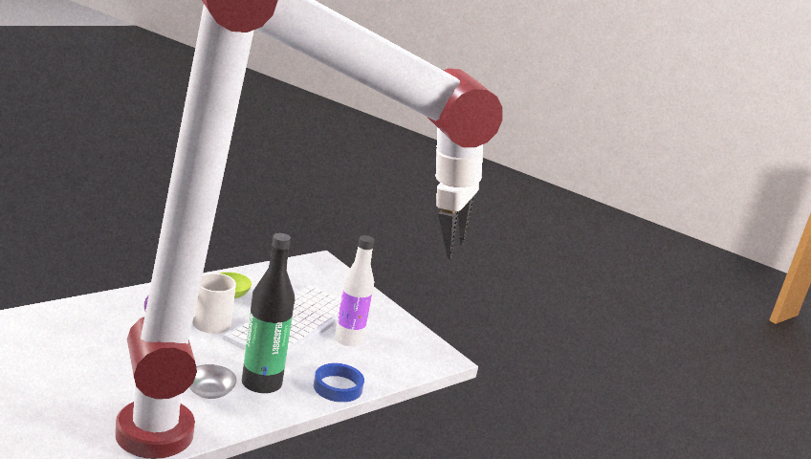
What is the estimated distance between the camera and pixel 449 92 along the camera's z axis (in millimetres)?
1443

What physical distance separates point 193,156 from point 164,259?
172 mm

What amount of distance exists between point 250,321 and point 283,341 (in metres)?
0.070

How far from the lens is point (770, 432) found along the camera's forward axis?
3128 millimetres

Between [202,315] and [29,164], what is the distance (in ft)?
8.101

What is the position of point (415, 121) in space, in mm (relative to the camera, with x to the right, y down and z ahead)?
(56, -598, 5302)

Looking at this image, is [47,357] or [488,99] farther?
[47,357]

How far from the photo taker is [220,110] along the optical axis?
1332mm

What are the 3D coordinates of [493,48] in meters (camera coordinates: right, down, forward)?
(0.457, -0.935, 4.923)

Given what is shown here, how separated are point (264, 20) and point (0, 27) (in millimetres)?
5067

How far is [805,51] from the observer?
162.01 inches

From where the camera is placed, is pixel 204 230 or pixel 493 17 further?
pixel 493 17

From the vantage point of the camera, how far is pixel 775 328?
3847 mm

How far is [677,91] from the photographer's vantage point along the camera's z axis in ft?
14.639

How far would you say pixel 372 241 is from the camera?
1.868 metres

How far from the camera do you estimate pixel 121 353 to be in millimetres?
1778
